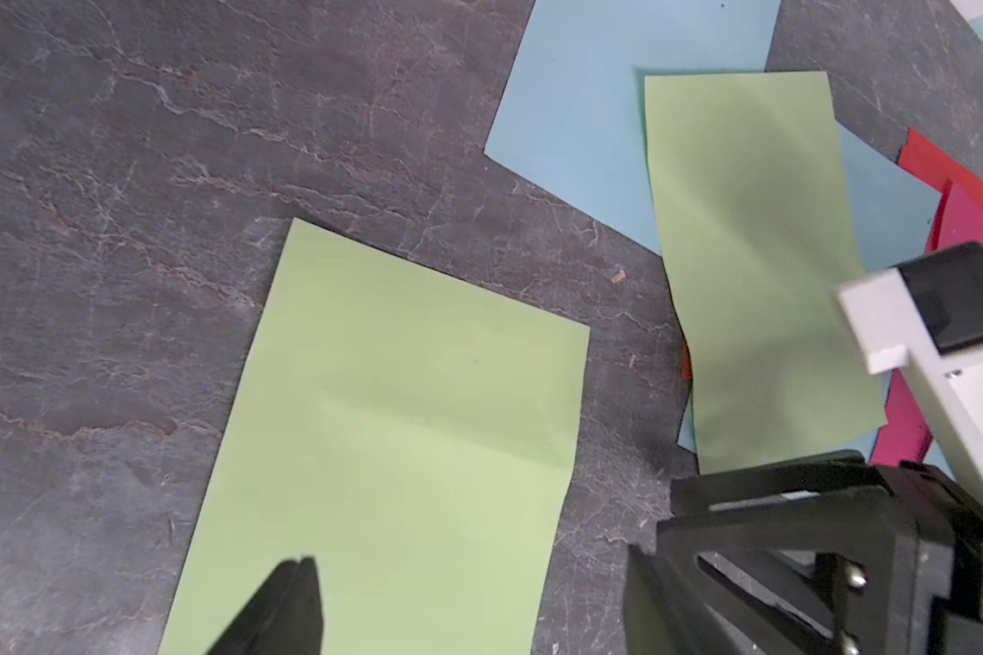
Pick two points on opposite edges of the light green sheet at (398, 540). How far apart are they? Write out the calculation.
Physical span ≈ 14.5 cm
Opposite edges: (208, 485), (542, 583)
Apparent span = √((542 - 208)² + (583 - 485)²) = 348 px
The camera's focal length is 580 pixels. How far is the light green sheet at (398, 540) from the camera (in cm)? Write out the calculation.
Depth = focal length × physical span / apparent span = 580 × 14.5 / 348 = 24.2 cm
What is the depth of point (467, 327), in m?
0.250
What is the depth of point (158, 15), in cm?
21.4
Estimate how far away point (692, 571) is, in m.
0.216
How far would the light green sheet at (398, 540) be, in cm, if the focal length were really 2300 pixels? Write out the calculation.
Depth = focal length × physical span / apparent span = 2300 × 14.5 / 348 = 95.8 cm
